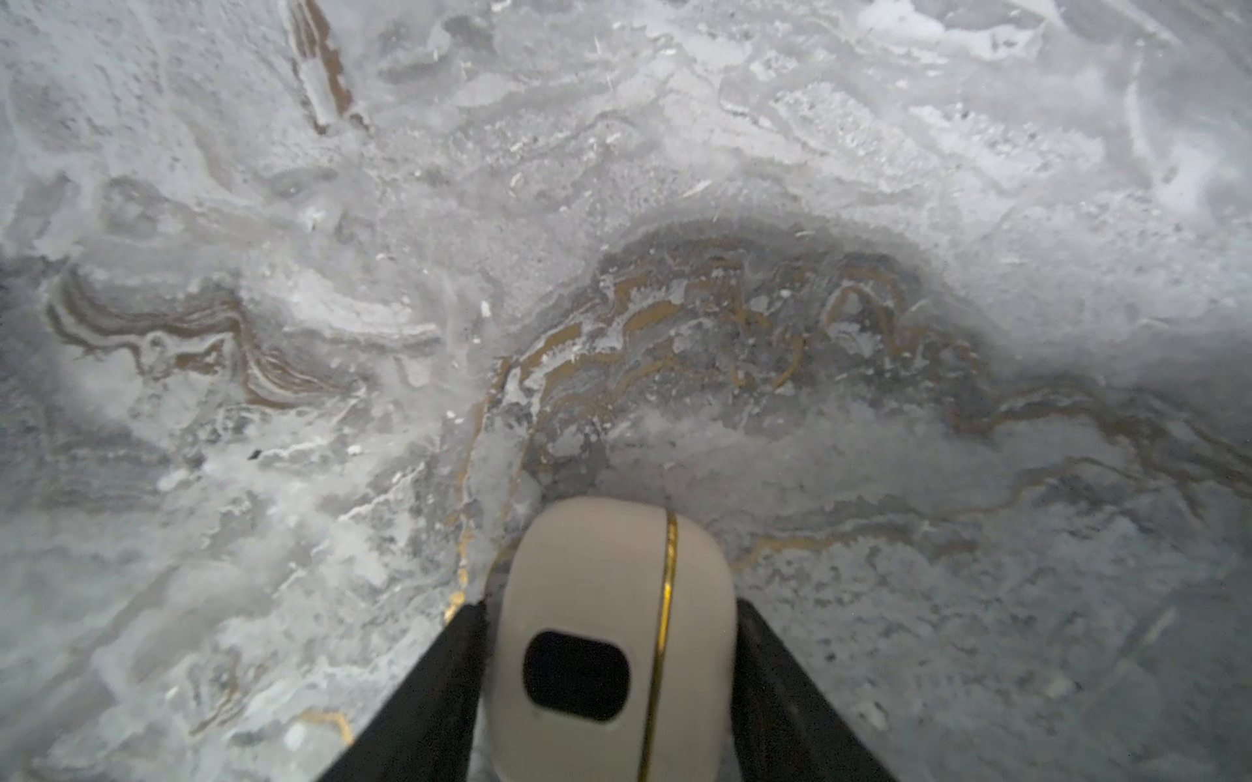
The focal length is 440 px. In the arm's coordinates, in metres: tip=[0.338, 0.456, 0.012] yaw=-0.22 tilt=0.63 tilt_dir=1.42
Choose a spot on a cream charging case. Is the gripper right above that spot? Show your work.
Cream charging case: at (583, 569)
Spot straight below the gripper: (598, 629)
Gap right in the picture ≈ -0.002 m
Gap up in the picture ≈ 0.015 m
Picture right, in the arm's axes = (cos(yaw), sin(yaw)) = (cos(-0.22), sin(-0.22)) = (0.976, -0.218)
Picture up, in the arm's axes = (-sin(yaw), cos(yaw)) = (0.218, 0.976)
Move = gap right × picture right + gap up × picture up = -0.002 × (0.976, -0.218) + 0.015 × (0.218, 0.976) = (0.001, 0.015) m
Goal = tip + move = (0.338, 0.456) + (0.001, 0.015) = (0.339, 0.471) m
Distance to move = √(0.001² + 0.015²) = 0.015 m
Lined up (within 0.02 m)? 0.015 < 0.02, so yes
